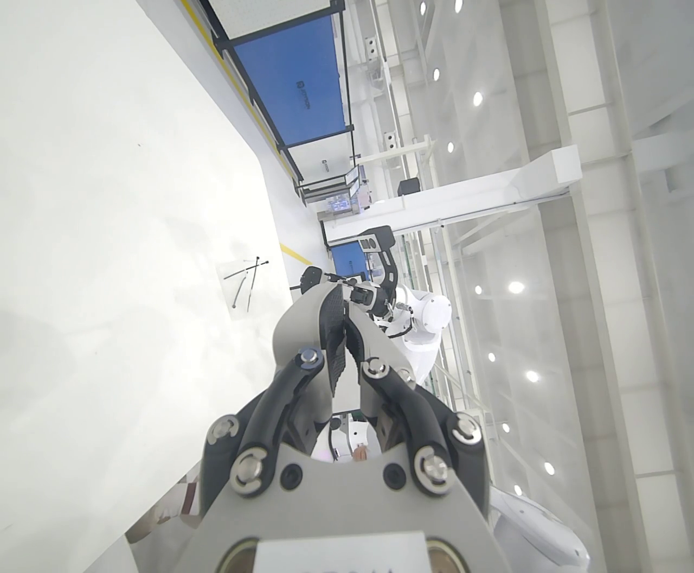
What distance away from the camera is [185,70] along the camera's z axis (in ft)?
1.26

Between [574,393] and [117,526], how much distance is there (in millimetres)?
3665

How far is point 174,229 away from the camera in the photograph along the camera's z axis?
12.60 inches

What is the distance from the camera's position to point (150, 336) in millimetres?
255

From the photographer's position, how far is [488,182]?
2.49 metres

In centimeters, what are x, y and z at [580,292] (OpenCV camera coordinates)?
(230.8, -9.4, 232.8)

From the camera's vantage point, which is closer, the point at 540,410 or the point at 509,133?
the point at 509,133

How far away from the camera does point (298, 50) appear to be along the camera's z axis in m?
1.73

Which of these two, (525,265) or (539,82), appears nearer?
(539,82)

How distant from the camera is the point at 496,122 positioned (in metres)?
2.71

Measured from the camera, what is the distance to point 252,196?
0.59m

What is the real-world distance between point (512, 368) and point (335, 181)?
348.7 cm

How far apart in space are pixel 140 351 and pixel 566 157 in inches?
113.67

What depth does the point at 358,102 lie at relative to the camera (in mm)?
3782

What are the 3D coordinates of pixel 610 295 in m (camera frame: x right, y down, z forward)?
(2.231, -0.050, 1.968)

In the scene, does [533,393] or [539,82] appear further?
[533,393]

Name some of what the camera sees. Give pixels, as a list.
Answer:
- loose ties (241, 290)

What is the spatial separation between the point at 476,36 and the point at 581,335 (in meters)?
3.43
